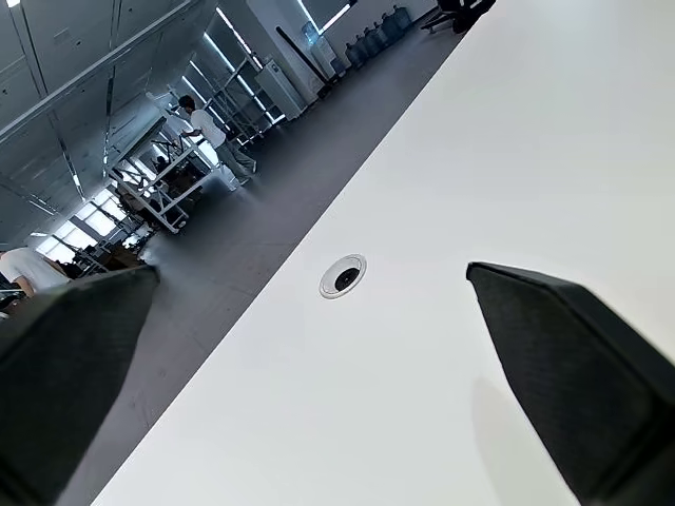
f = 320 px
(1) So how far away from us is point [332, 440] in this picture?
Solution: 224 mm
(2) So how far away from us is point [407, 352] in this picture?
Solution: 238 mm
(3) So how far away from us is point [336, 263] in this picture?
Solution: 419 mm
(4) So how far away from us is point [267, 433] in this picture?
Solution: 271 mm
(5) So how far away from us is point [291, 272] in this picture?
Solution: 492 mm
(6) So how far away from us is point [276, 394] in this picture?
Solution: 301 mm
